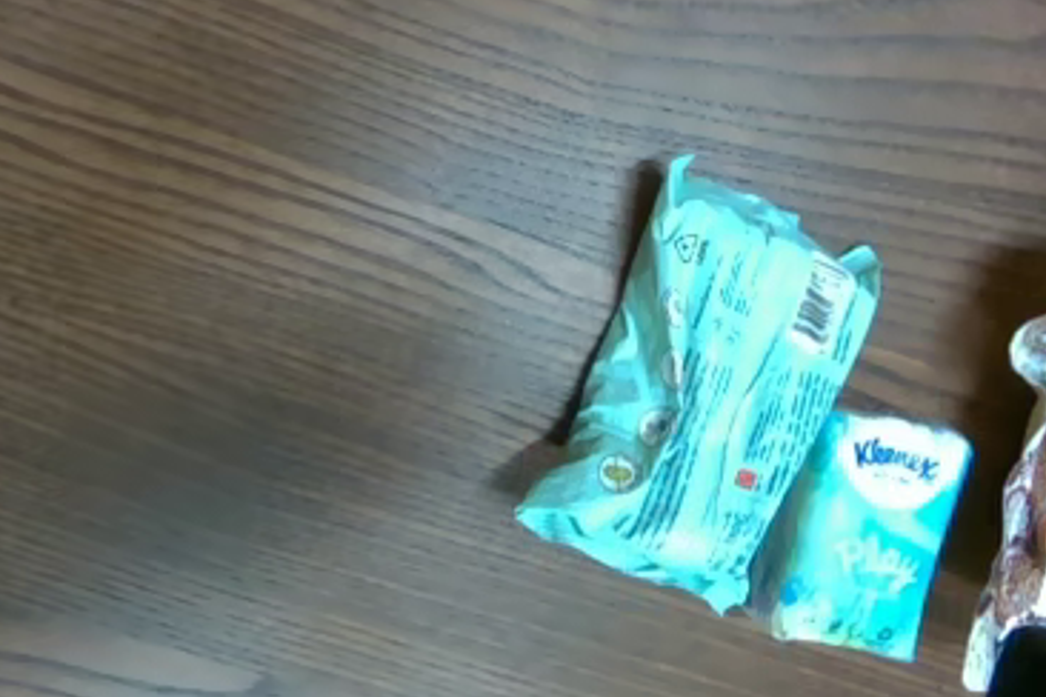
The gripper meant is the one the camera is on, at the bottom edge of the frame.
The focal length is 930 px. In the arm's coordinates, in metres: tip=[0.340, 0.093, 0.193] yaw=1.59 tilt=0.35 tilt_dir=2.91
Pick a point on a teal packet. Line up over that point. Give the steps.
Teal packet: at (733, 341)
Spot straight below the gripper: (376, 388)
Gap right in the picture: about 0.104 m
Gap up in the picture: about 0.018 m
Picture right, in the arm's axes = (cos(yaw), sin(yaw)) = (cos(1.59), sin(1.59)) = (-0.019, 1.000)
Picture up, in the arm's axes = (-sin(yaw), cos(yaw)) = (-1.000, -0.019)
Move = gap right * picture right + gap up * picture up = 0.104 * (-0.019, 1.000) + 0.018 * (-1.000, -0.019) = (-0.020, 0.104) m
Goal = tip + move = (0.340, 0.093) + (-0.020, 0.104) = (0.320, 0.197) m
Distance to move = sqrt((-0.020)^2 + 0.104^2) = 0.106 m
Lined up already (within 0.02 m)? 0.106 >= 0.02, so no
